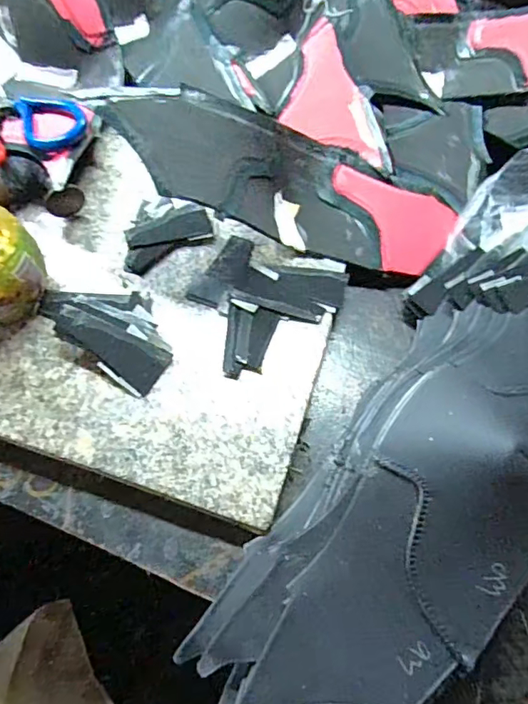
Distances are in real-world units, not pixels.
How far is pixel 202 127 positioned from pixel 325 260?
0.131m

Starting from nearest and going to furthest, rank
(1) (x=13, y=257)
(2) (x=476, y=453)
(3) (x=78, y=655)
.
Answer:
(2) (x=476, y=453) → (1) (x=13, y=257) → (3) (x=78, y=655)

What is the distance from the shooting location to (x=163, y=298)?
370mm

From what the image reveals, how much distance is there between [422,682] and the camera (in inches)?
9.43

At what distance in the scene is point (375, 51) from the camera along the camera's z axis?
0.462m

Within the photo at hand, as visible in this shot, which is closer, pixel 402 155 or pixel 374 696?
pixel 374 696

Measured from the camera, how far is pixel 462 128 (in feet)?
1.421

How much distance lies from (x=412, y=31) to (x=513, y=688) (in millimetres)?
529

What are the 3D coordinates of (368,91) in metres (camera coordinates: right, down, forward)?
(0.086, -0.215, 0.418)

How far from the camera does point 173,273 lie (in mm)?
382

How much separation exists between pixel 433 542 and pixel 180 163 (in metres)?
0.261

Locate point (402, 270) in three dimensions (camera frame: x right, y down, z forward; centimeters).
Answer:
(10.8, -6.3, 39.8)

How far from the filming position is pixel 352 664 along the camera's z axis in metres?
0.246

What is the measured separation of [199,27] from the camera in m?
0.466

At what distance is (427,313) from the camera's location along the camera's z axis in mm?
372

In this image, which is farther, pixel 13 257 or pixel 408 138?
pixel 408 138

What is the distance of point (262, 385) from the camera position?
344 millimetres

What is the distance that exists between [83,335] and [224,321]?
95 mm

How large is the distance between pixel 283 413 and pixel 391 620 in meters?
0.135

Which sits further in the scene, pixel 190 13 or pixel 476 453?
pixel 190 13

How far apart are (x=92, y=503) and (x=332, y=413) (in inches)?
6.65

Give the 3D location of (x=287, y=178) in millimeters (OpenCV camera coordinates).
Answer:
(19, -138, 403)

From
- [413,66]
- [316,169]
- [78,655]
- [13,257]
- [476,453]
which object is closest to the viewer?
[476,453]
